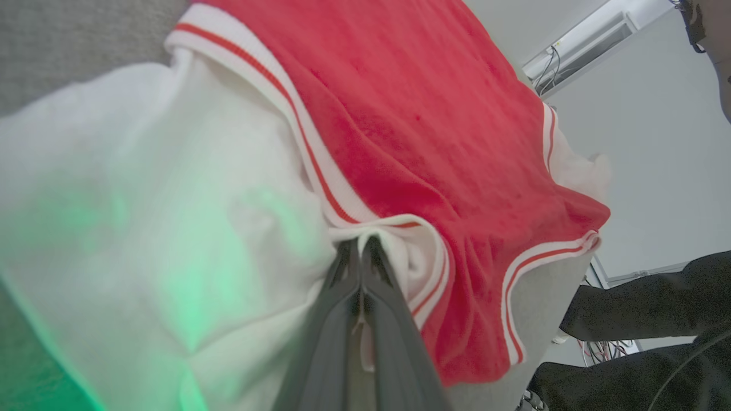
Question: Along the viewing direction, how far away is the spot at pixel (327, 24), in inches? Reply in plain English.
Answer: Somewhere near 5.6 in.

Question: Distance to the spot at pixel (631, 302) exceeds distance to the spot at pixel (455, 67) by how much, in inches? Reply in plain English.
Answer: By about 18.2 in.

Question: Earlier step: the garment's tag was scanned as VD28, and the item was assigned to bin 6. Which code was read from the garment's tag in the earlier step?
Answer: The code was VD28.

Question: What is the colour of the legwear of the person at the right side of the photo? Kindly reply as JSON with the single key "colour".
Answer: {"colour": "black"}

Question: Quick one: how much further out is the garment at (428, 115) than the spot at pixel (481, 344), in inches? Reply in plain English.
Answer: Around 1.8 in, I think.

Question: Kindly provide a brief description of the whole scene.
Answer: A dark gripper is pinching the striped edge of a red and white garment spread over a grey surface. A greenish tint falls across the white fabric on the left. At the right, part of a person in black legwear is visible, with a pale floor or wall and some cables behind.

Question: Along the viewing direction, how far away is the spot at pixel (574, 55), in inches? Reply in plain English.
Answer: Looks like 42.6 in.

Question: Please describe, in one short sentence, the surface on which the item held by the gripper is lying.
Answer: The item is lying on a plain grey surface.

